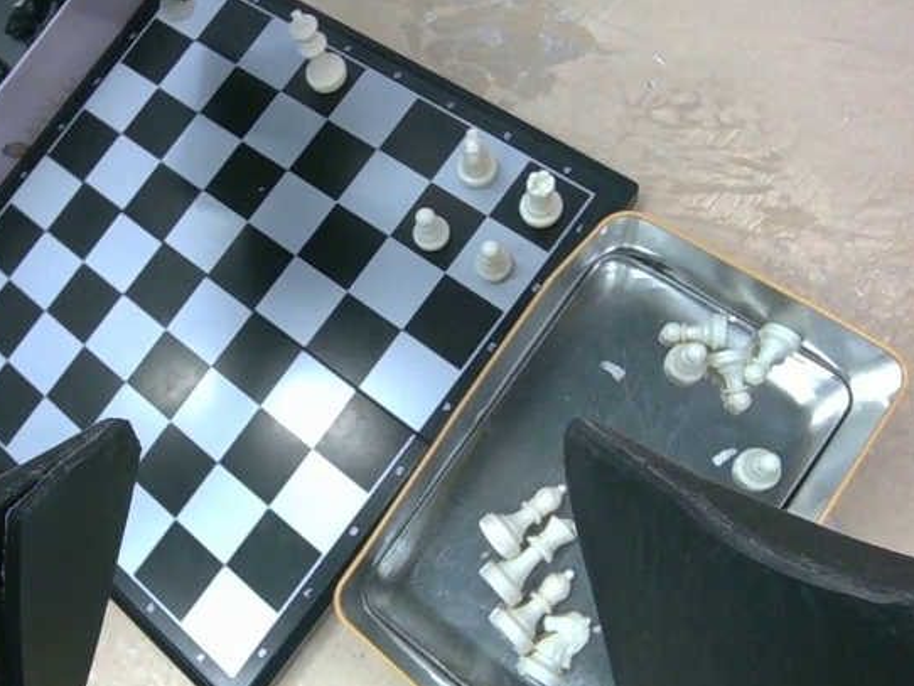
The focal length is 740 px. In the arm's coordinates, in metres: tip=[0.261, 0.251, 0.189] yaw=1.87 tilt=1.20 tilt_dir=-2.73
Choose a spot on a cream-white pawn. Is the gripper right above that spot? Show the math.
Cream-white pawn: pixel (513, 621)
Where the gripper would land: (463, 505)
Error right in the picture: about 0.020 m
Error up in the picture: about -0.045 m
Picture right, in the arm's axes = (cos(yaw), sin(yaw)) = (cos(1.87), sin(1.87)) = (-0.295, 0.956)
Picture up, in the arm's axes = (-sin(yaw), cos(yaw)) = (-0.956, -0.295)
Move = error right * picture right + error up * picture up = 0.020 * (-0.295, 0.956) + (-0.045) * (-0.956, -0.295) = (0.037, 0.032) m
Target = tip + move = (0.261, 0.251) + (0.037, 0.032) = (0.298, 0.283) m
Distance to move = sqrt(0.037^2 + 0.032^2) = 0.049 m
Lined up (within 0.02 m)? 0.049 >= 0.02, so no
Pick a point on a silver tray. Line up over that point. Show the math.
Silver tray: pixel (638, 280)
Where the gripper would land: (463, 505)
Error right in the picture: about 0.079 m
Error up in the picture: about 0.092 m
Picture right, in the arm's axes = (cos(yaw), sin(yaw)) = (cos(1.87), sin(1.87)) = (-0.295, 0.956)
Picture up, in the arm's axes = (-sin(yaw), cos(yaw)) = (-0.956, -0.295)
Move = error right * picture right + error up * picture up = 0.079 * (-0.295, 0.956) + 0.092 * (-0.956, -0.295) = (-0.111, 0.048) m
Target = tip + move = (0.261, 0.251) + (-0.111, 0.048) = (0.150, 0.299) m
Distance to move = sqrt((-0.111)^2 + 0.048^2) = 0.121 m
Lined up before the move (within 0.02 m)? 0.121 >= 0.02, so no
